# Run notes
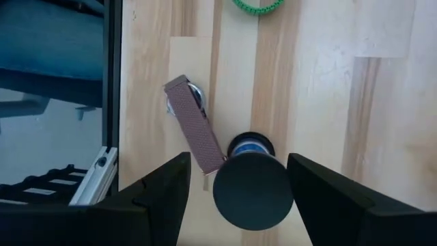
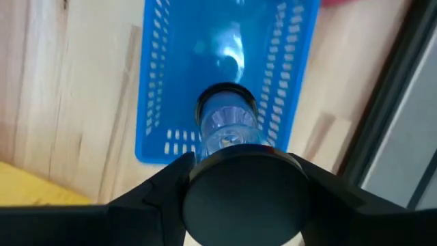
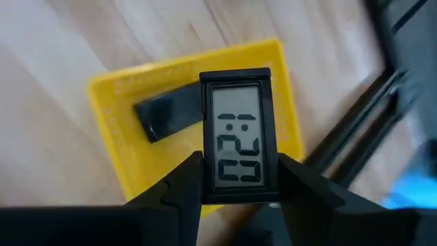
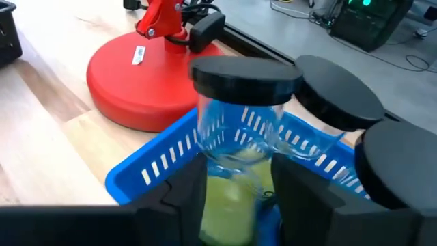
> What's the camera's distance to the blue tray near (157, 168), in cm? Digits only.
13.1
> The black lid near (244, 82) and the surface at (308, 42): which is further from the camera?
surface at (308, 42)
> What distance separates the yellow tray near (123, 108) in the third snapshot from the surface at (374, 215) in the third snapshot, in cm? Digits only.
16.9
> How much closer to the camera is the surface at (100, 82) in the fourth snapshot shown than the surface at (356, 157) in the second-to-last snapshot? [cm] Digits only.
12.4
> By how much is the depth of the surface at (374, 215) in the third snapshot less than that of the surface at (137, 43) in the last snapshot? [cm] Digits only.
19.9
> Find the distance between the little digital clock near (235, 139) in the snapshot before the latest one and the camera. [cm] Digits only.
9.6
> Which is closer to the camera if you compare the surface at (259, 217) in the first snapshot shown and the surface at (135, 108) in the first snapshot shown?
surface at (259, 217) in the first snapshot shown
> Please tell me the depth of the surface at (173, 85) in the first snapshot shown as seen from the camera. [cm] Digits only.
21.3
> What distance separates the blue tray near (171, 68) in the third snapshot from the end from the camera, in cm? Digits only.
19.3
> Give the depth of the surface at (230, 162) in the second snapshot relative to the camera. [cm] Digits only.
6.9
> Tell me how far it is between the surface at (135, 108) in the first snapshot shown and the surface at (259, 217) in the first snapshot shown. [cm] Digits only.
17.4
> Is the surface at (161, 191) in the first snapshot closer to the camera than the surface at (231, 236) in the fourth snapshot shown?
Yep.
